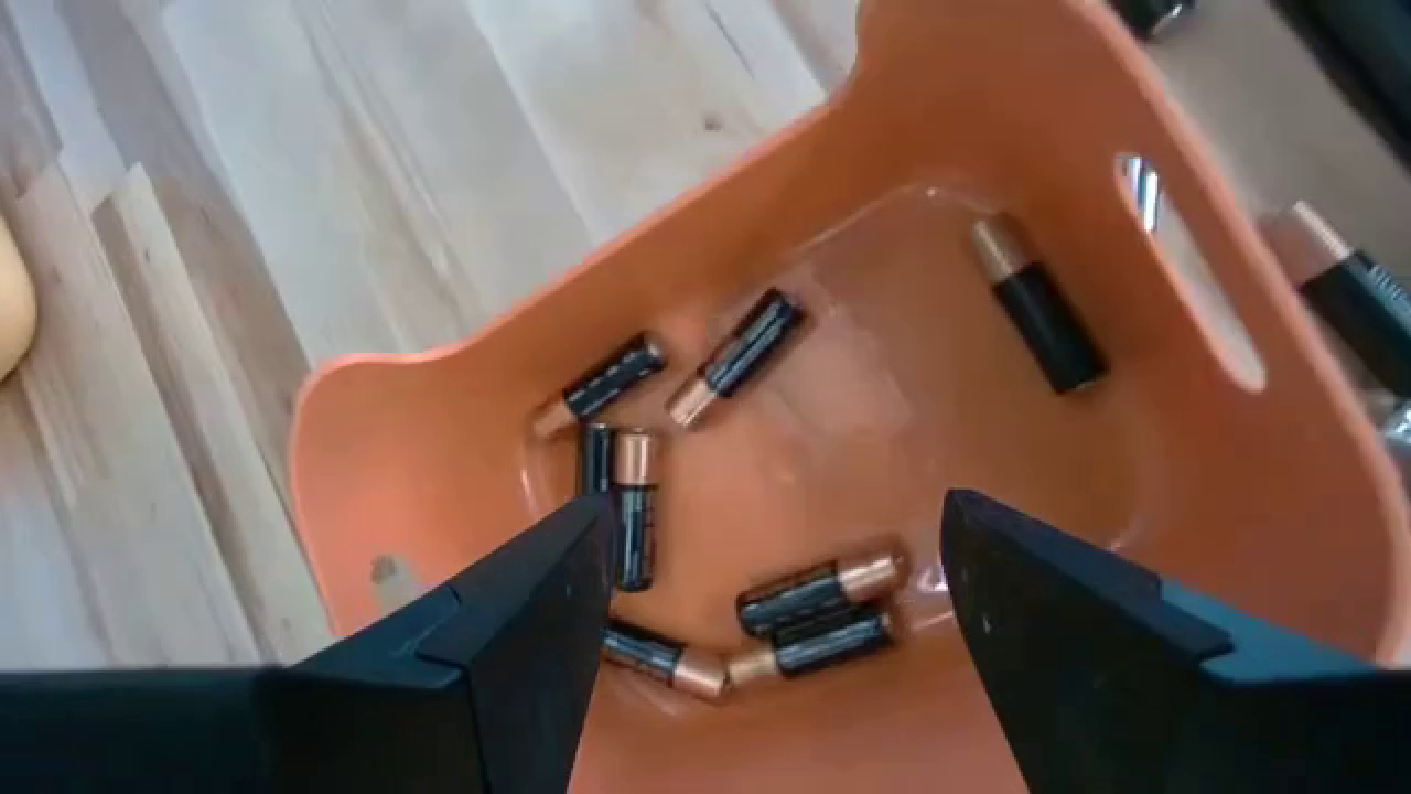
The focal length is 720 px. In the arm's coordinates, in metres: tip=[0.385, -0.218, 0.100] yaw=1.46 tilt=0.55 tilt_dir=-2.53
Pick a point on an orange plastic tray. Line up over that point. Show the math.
Orange plastic tray: at (927, 290)
Where the gripper would land: (888, 477)
Gap right in the picture ≈ 0.011 m
Gap up in the picture ≈ 0.052 m
Picture right, in the arm's axes = (cos(yaw), sin(yaw)) = (cos(1.46), sin(1.46)) = (0.111, 0.994)
Picture up, in the arm's axes = (-sin(yaw), cos(yaw)) = (-0.994, 0.111)
Move = gap right · picture right + gap up · picture up = 0.011 · (0.111, 0.994) + 0.052 · (-0.994, 0.111) = (-0.050, 0.017) m
Goal = tip + move = (0.385, -0.218) + (-0.050, 0.017) = (0.335, -0.201) m
Distance to move = √((-0.050)² + 0.017²) = 0.053 m
Lined up before the move (within 0.02 m)? 0.053 ≥ 0.02, so no
